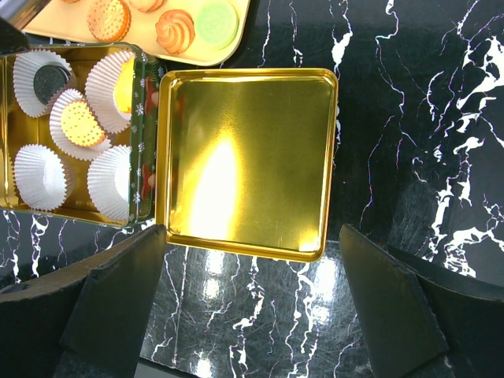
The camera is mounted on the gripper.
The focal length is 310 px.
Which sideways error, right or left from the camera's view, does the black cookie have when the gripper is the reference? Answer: Left.
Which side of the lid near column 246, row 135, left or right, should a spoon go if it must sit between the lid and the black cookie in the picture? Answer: Left.
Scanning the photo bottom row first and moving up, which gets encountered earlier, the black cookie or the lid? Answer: The lid.
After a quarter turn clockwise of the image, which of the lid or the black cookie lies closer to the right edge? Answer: The black cookie.
